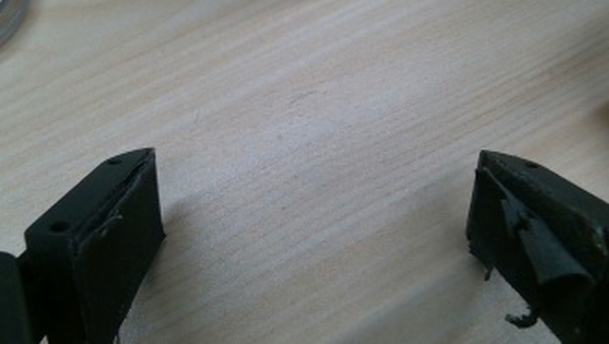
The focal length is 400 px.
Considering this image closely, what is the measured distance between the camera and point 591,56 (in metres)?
0.13

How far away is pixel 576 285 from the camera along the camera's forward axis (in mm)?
60

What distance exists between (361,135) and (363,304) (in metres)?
0.04

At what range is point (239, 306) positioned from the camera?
0.09 metres

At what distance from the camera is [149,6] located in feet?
0.44

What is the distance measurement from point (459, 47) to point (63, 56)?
12.9cm

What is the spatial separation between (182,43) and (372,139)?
69 millimetres

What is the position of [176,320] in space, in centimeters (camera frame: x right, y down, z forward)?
(-2.9, 3.4, 9.1)

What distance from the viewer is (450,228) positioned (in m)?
0.10

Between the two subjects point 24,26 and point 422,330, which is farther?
point 24,26

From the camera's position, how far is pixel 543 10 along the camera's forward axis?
0.462 feet

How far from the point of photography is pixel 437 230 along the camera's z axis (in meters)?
0.10

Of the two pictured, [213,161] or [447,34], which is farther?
[447,34]

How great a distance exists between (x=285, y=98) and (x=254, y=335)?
65 millimetres

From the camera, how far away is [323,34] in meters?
0.13

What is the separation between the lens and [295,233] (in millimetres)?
101

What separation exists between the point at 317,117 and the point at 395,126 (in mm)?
22

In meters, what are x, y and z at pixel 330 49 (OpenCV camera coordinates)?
(0.008, -0.040, 0.129)

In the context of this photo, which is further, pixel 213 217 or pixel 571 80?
pixel 571 80

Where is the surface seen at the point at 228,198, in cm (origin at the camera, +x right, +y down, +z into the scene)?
(-2.0, 0.7, 10.4)
